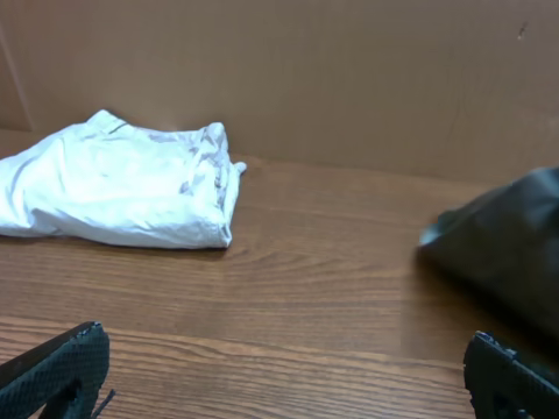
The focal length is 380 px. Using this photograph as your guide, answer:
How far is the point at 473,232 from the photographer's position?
31.3 centimetres

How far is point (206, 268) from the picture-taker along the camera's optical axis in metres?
0.377

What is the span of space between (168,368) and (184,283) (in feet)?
0.304

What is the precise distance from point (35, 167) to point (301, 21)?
1.258 ft

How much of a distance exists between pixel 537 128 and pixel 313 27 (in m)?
0.372

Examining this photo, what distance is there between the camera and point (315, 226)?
18.06 inches

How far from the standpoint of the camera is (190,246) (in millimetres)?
392

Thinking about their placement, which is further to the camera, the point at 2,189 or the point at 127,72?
the point at 127,72

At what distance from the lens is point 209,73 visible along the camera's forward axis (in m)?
0.555

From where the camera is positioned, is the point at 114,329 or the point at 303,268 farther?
the point at 303,268

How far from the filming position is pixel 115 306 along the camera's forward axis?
0.325 metres

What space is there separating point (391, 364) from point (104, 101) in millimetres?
550

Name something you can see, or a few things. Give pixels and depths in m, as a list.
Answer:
- brown cardboard wall (323, 70): 0.539 m

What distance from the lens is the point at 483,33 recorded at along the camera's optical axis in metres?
0.498

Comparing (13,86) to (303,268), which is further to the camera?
(13,86)

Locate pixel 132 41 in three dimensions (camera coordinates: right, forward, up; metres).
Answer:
(-0.208, 0.539, 0.238)

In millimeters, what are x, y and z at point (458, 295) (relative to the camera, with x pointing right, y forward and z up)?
(178, 369, -85)

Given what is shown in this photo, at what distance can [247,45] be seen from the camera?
0.530 m
